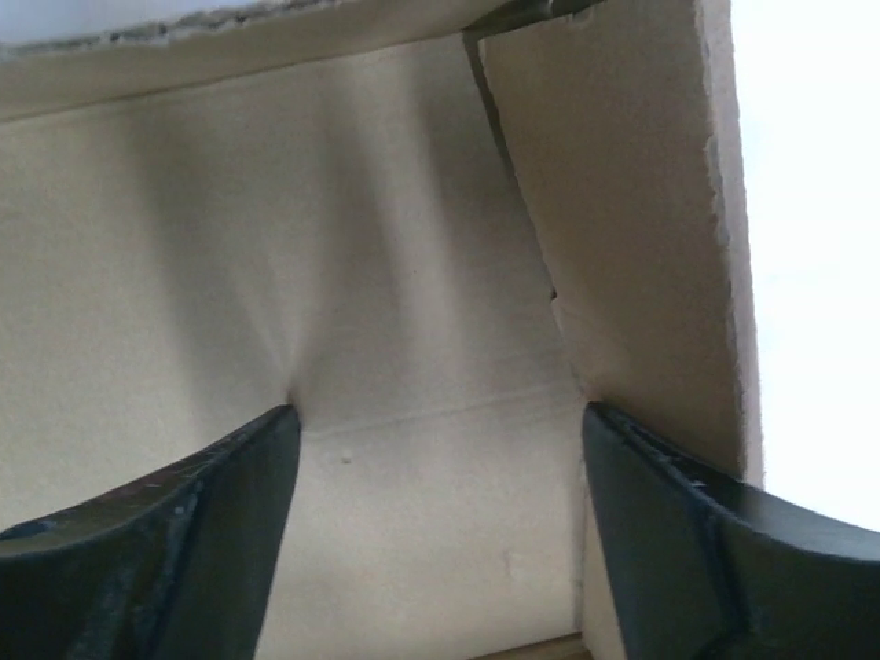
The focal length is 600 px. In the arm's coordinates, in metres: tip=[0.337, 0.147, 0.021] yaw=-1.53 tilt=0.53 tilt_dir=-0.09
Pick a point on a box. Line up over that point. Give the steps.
Box: pixel (367, 209)
Where the gripper would land: (438, 404)
Offset right in the picture ≈ -0.016 m
Offset up in the picture ≈ 0.051 m
Picture right, in the arm's axes = (cos(yaw), sin(yaw)) = (cos(-1.53), sin(-1.53)) = (0.041, -0.999)
Picture up, in the arm's axes = (-sin(yaw), cos(yaw)) = (0.999, 0.041)
Move = offset right * picture right + offset up * picture up = -0.016 * (0.041, -0.999) + 0.051 * (0.999, 0.041) = (0.050, 0.018) m
Goal = tip + move = (0.337, 0.147) + (0.050, 0.018) = (0.387, 0.165) m
Distance to move = sqrt(0.050^2 + 0.018^2) = 0.053 m
Lined up before the move (within 0.02 m)? 0.053 >= 0.02, so no
